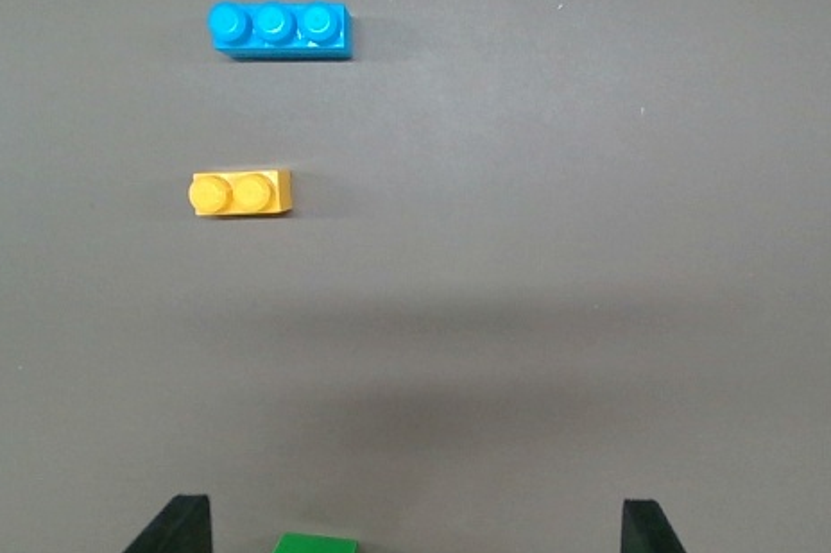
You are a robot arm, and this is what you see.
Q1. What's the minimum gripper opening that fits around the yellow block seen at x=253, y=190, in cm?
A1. 3.2 cm

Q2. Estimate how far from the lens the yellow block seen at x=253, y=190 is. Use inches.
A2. 19.5 in

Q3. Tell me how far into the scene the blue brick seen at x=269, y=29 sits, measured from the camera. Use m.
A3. 0.482 m

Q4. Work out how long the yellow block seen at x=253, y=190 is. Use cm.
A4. 7.2 cm

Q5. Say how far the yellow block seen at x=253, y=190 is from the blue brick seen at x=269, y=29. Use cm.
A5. 11.3 cm

